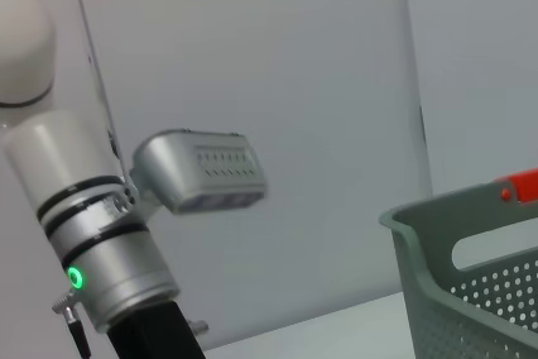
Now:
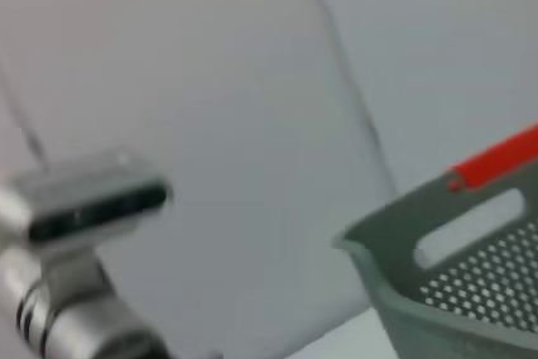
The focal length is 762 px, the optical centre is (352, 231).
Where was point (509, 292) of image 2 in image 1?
[533, 314]
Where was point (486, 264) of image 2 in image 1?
[518, 281]
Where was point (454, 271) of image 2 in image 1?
[485, 279]
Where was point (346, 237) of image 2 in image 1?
[394, 217]
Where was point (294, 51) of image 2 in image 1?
[365, 29]
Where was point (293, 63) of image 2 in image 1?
[361, 41]
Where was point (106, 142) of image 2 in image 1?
[162, 73]
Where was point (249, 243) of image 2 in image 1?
[276, 206]
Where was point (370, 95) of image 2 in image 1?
[429, 90]
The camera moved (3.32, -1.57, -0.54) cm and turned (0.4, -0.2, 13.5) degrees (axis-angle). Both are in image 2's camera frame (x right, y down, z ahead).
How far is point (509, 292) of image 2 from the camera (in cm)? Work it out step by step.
Match in image 1: (533, 314)
Lens distortion: small
Without the rotation = (533, 314) rotated by (-0.4, 0.2, -13.5) degrees = (551, 274)
Disparity in x = 551 - 509 = 42 px
Pixels from centre = 551 - 352 = 199 px
Depth = (focal length * move right - pixels from centre * move ahead) / disparity = (762 * 3.32 - 199 * (-0.54)) / 42 = (2529.84 - (-107.46)) / 42 = 2637.3 / 42 = 62.8 cm
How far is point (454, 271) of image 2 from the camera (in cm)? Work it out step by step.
Match in image 1: (485, 279)
Lens distortion: small
Without the rotation = (485, 279) rotated by (-0.4, 0.2, -13.5) degrees = (496, 252)
Disparity in x = 496 - 454 = 42 px
Pixels from centre = 496 - 352 = 144 px
Depth = (focal length * move right - pixels from centre * move ahead) / disparity = (762 * 3.32 - 144 * (-0.54)) / 42 = (2529.84 - (-77.76)) / 42 = 2607.6 / 42 = 62.1 cm
